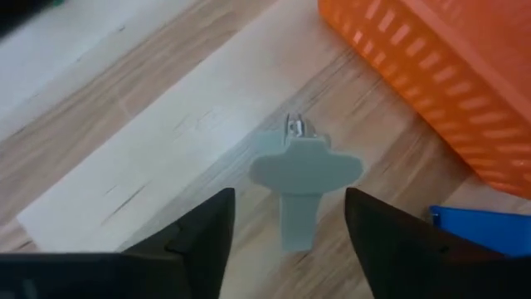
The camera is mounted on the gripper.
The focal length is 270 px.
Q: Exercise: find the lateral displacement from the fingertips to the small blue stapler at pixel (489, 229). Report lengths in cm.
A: 8.2 centimetres to the right
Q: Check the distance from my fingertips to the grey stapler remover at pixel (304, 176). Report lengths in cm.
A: 1.9 centimetres
